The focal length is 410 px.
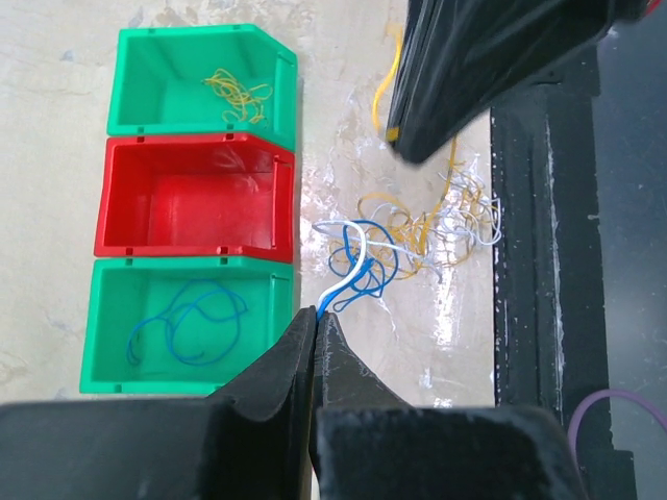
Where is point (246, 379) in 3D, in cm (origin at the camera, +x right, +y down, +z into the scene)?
(-2.0, 2.7, 8.5)

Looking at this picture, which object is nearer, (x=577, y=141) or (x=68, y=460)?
(x=68, y=460)

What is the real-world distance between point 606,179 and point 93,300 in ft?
1.762

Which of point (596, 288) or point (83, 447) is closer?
point (83, 447)

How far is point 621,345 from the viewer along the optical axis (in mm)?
410

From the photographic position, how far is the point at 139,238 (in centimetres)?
43.2

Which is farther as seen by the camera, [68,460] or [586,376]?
[586,376]

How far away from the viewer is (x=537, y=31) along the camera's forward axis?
0.436 ft

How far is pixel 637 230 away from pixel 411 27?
0.426 meters

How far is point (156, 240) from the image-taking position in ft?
1.484

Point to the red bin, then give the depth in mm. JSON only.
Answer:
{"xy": [188, 203], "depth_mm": 460}

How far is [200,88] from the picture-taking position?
0.483 m

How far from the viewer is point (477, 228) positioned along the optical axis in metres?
0.445

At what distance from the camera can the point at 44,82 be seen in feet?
1.640

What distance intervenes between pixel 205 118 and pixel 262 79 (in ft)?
0.263

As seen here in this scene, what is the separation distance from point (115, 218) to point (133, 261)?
0.055 meters

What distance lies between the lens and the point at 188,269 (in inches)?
14.91

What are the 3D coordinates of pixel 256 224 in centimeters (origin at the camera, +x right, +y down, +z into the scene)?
(-9.3, -3.2, 45.3)
